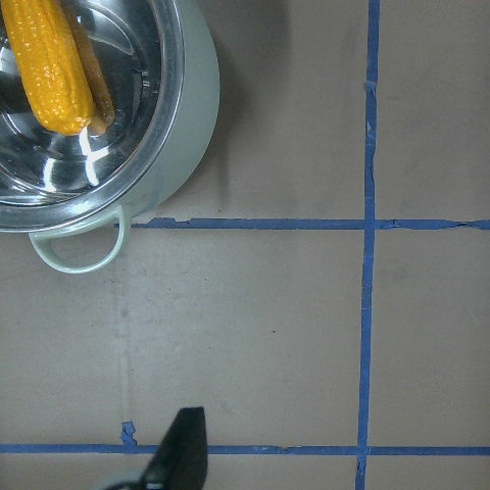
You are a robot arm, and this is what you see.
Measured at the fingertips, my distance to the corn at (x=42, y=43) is 364 mm.
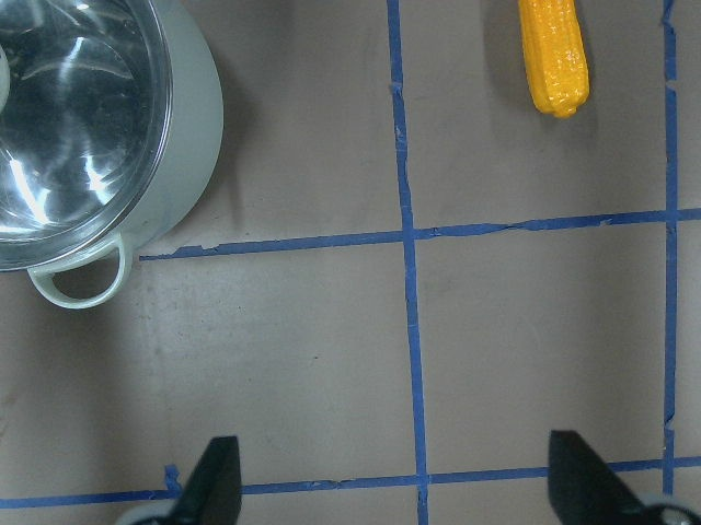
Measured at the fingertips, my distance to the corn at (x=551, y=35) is 367 mm.
